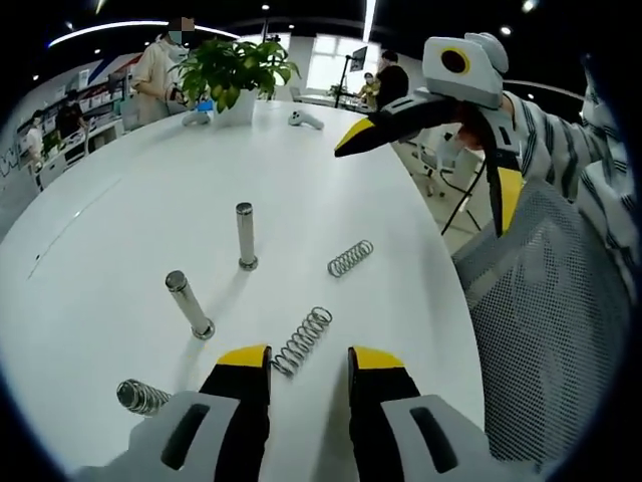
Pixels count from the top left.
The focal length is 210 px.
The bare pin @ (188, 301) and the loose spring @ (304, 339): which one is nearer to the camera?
the bare pin
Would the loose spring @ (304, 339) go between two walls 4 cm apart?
yes
